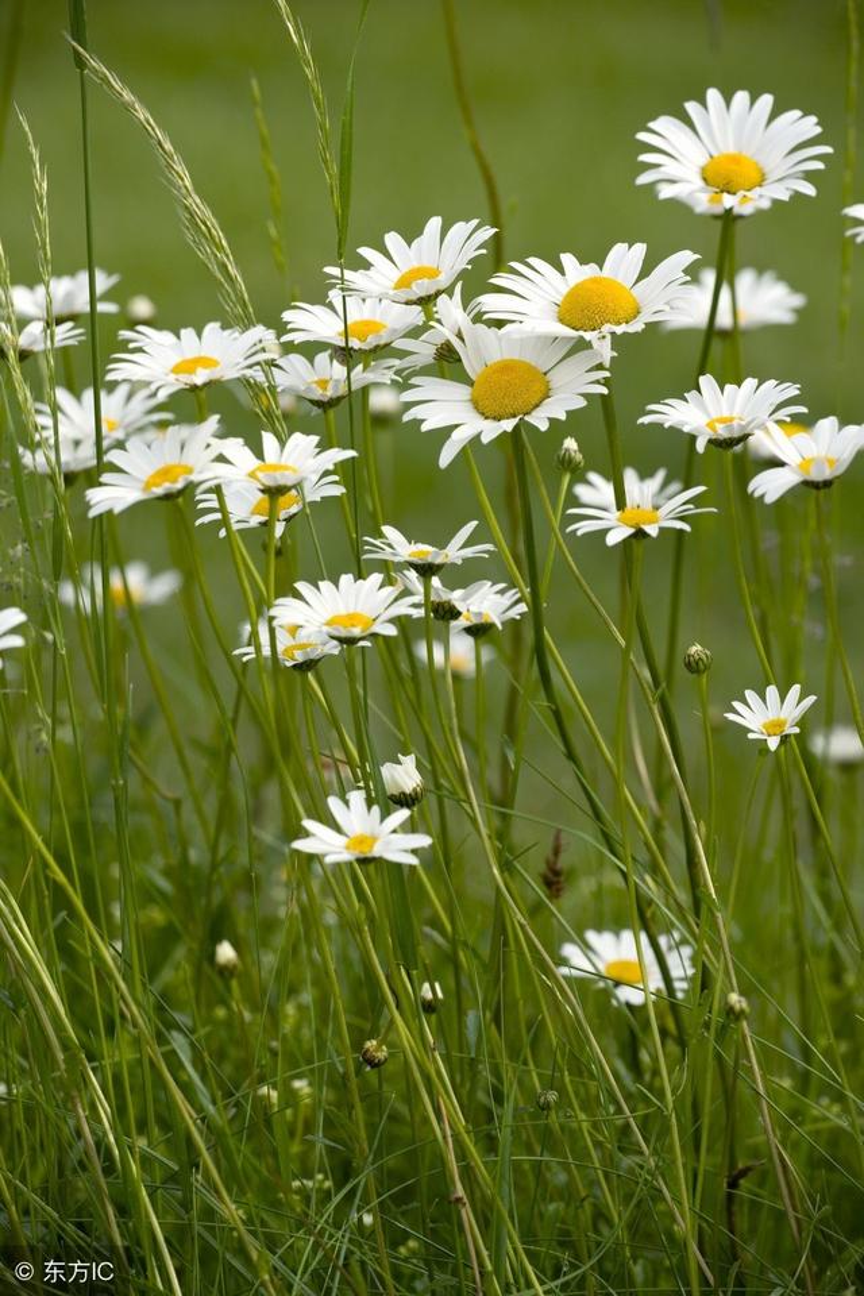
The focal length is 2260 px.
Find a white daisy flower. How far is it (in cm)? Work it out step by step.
Position in the image: (590, 294)
Endpoints: (482, 303), (687, 281)
Size in the image = √((687 − 482)² + (303 − 281)²) = 206 px
Real size ≈ 4.6 cm
Distance from the camera = focal length × real size / size in the image = 2260 × 4.6 / 206 = 50.5 cm
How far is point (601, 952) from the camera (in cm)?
64.3
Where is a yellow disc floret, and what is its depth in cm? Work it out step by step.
Position in the image: (509, 389)
Endpoints: (471, 398), (548, 380)
Size in the image = √((548 − 471)² + (398 − 380)²) = 79 px
Real size ≈ 1.7 cm
Distance from the camera = focal length × real size / size in the image = 2260 × 1.7 / 79 = 48.6 cm
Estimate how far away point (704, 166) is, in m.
0.552
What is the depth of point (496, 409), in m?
0.488
